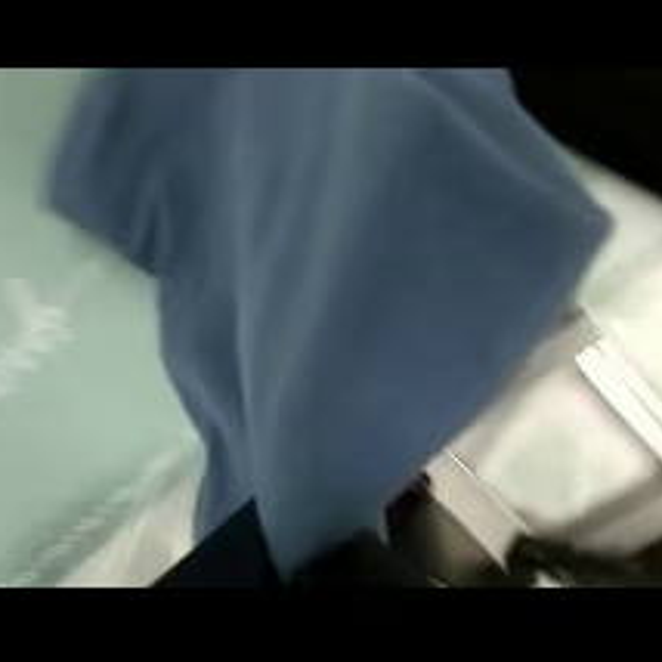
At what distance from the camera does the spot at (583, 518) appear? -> The estimated depth of the spot at (583, 518) from the camera is 460 millimeters.
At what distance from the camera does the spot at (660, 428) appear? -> The estimated depth of the spot at (660, 428) from the camera is 435 millimeters.
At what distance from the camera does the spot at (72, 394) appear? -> The estimated depth of the spot at (72, 394) from the camera is 427 millimeters.
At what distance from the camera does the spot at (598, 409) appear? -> The estimated depth of the spot at (598, 409) from the camera is 430 millimeters.
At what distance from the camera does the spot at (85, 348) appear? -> The estimated depth of the spot at (85, 348) from the camera is 415 millimeters.
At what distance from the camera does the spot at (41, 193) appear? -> The estimated depth of the spot at (41, 193) from the camera is 382 millimeters.
